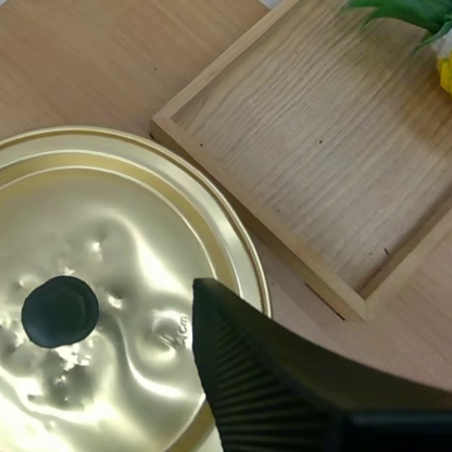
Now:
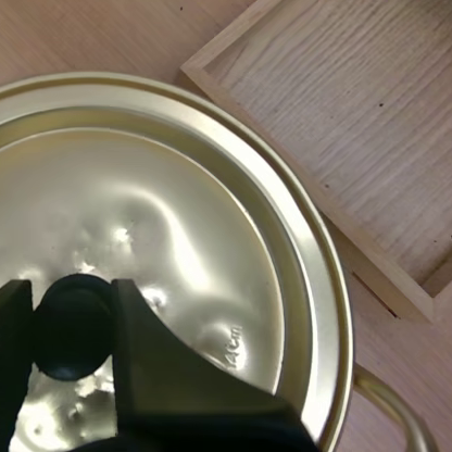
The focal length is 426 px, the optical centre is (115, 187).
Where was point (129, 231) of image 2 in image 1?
[102, 245]
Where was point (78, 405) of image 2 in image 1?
[63, 377]
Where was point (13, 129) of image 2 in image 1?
[15, 170]
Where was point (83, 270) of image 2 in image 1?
[65, 273]
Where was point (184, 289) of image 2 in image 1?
[145, 287]
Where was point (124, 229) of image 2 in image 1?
[97, 243]
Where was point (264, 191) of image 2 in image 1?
[206, 211]
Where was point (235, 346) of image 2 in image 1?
[184, 331]
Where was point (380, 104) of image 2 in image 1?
[320, 141]
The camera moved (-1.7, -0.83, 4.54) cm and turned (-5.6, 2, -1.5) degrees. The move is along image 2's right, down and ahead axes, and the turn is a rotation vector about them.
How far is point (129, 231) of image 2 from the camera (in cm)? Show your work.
Same point in image 1: (102, 245)
Lens distortion: small
Without the rotation = (102, 245) rotated by (5.6, -2, 1.5) degrees = (86, 203)
Parallax in x = 86 - 129 = -43 px
Pixels from centre = 86 - 115 = -29 px
Depth = (focal length * move right - pixels from centre * move ahead) / parallax = (426 * (-1.7) - (-29) * 4.54) / (-43) = (-724.2 - (-131.66)) / (-43) = -592.54 / (-43) = 13.8 cm
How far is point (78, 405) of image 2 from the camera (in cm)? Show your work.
Same point in image 1: (63, 377)
Lens distortion: small
Without the rotation = (63, 377) rotated by (5.6, -2, 1.5) degrees = (46, 328)
Parallax in y = 328 - 405 = -77 px
Pixels from centre = 328 - 187 = 141 px
Depth = (focal length * move down - pixels from centre * move ahead) / parallax = (426 * (-0.83) - 141 * 4.54) / (-77) = (-353.58 - 640.14) / (-77) = -993.72 / (-77) = 12.9 cm
